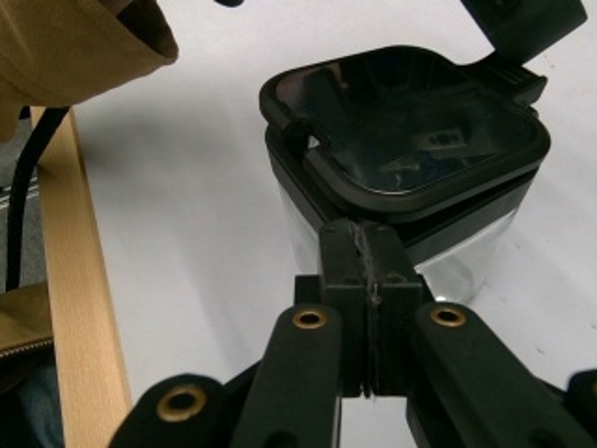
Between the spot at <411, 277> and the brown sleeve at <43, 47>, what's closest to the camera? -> The spot at <411, 277> sits closer.
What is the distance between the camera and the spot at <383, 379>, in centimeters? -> About 7.3 cm.
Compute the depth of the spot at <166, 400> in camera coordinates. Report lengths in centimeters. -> Looks like 5.5 cm.
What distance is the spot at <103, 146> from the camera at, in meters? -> Roughly 0.277 m.
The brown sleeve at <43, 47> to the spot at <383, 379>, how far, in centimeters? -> roughly 19.7 cm
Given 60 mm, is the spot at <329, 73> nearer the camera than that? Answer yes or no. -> No.
